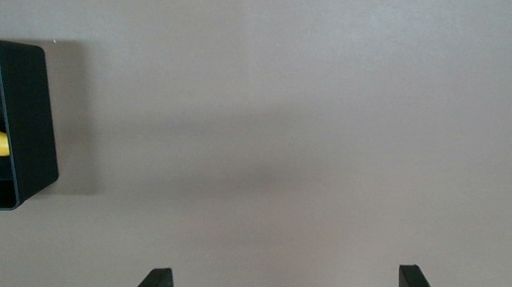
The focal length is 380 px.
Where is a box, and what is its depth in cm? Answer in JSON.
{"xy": [25, 123], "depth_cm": 54.3}
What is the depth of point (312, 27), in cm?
58.7
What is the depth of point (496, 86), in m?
0.60
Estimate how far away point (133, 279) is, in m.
0.68
